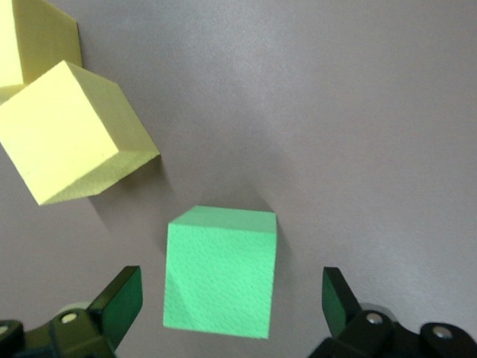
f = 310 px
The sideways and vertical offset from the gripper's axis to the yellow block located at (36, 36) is 126mm to the left and 144mm up.
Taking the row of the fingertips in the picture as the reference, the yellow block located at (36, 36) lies above it.
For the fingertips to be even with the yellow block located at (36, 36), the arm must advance 41mm.
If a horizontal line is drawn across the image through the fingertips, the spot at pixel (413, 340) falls below it.
